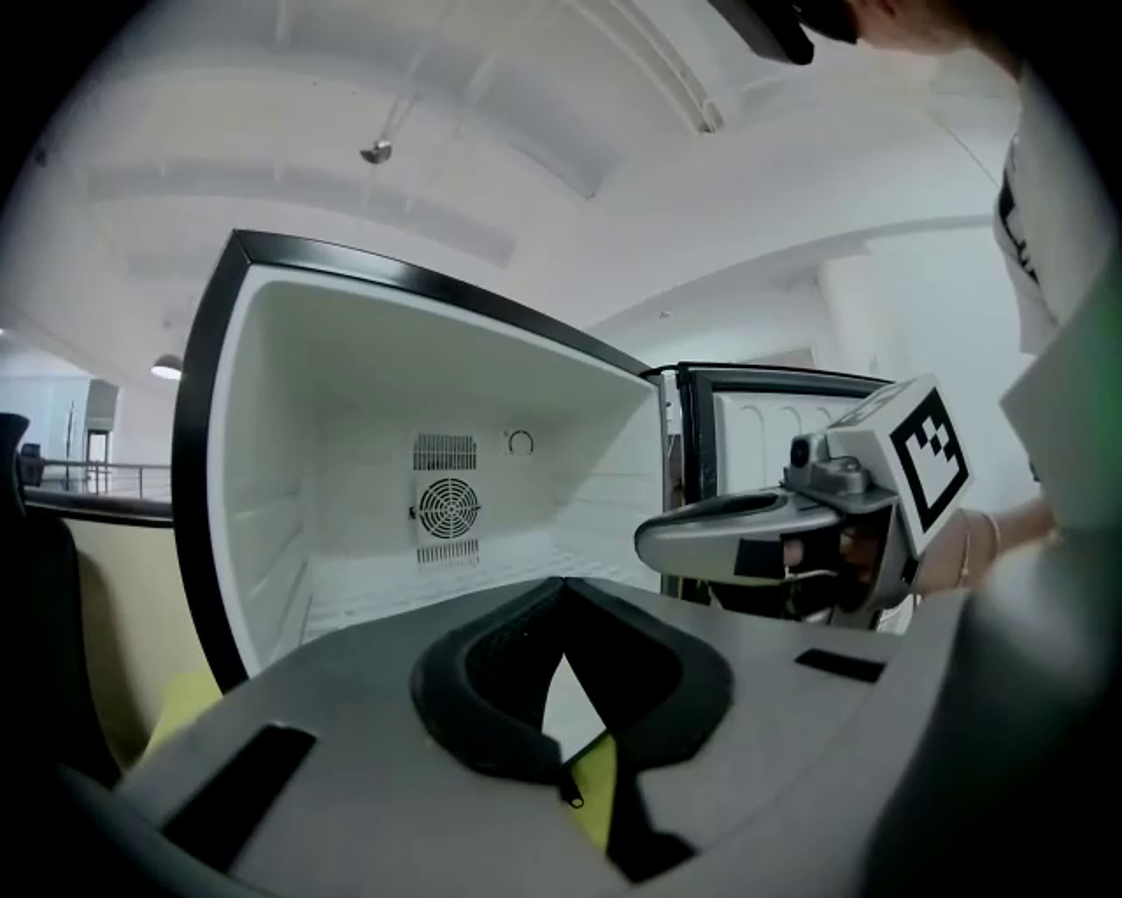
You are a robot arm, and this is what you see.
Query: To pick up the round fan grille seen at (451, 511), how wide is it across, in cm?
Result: The round fan grille seen at (451, 511): about 8.7cm.
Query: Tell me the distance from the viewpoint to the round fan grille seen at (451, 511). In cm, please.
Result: Looks like 34.5cm.
